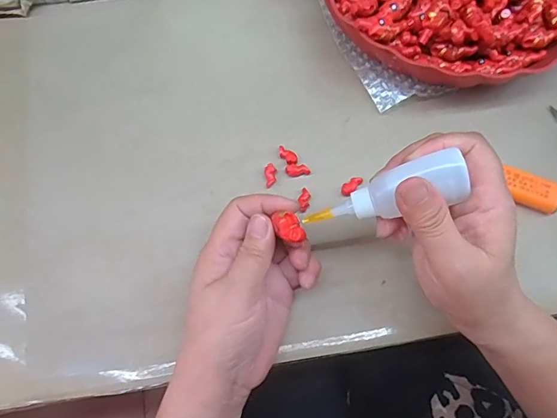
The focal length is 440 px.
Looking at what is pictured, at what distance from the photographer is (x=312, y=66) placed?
0.373 metres

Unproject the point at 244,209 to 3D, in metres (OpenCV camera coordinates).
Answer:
(-0.021, 0.000, 0.275)

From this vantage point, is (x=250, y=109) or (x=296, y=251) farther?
(x=250, y=109)

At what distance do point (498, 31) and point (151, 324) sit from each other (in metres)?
0.341

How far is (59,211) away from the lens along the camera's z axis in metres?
0.320

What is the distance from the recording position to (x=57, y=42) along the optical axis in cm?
37.4

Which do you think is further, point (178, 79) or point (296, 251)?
point (178, 79)

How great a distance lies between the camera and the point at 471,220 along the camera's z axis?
0.233m

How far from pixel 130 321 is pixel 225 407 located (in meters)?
0.091

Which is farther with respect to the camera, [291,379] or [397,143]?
[291,379]

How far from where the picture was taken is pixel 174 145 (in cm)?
34.5

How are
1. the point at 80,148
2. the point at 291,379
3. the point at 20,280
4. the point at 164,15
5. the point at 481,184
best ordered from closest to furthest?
1. the point at 481,184
2. the point at 20,280
3. the point at 80,148
4. the point at 164,15
5. the point at 291,379

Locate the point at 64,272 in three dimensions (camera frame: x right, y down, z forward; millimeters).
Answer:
(-149, 44, 305)

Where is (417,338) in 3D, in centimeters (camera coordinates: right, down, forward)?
(9.6, 8.9, 30.1)

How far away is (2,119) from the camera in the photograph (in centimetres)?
35.0

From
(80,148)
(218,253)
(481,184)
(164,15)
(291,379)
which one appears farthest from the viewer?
(291,379)

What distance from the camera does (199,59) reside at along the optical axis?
37.8cm

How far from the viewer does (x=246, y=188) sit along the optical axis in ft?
1.092

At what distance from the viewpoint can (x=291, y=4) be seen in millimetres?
400

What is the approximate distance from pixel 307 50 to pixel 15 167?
255 mm

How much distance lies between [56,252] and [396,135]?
0.876 feet

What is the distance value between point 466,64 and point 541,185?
11.2 centimetres

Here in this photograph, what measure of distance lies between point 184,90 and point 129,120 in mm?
52
